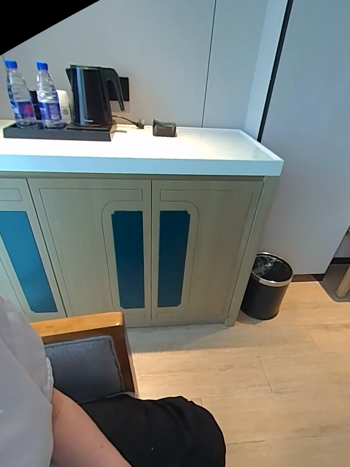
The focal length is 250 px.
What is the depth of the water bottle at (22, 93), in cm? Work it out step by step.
Endpoints: (9, 59), (28, 126)
Actual span ~ 22.3 cm
Span in the image = sqrt((28 - 9)**2 + (126 - 59)**2) = 70 px
Distance = focal length * actual span / span in the image = 250 * 22.3 / 70 = 79.6 cm
